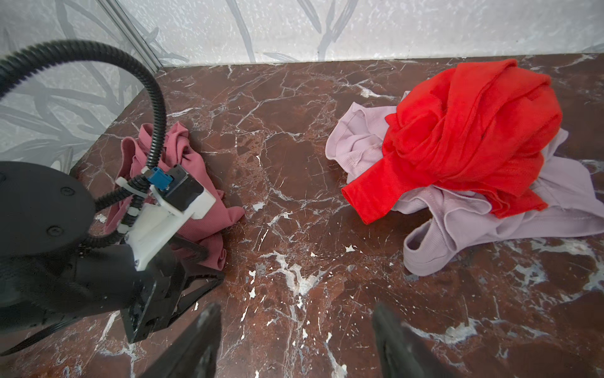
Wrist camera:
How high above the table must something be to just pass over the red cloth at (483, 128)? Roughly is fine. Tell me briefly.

Its top is 112 millimeters up.

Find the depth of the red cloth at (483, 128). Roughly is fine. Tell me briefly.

It's about 214 millimeters away.

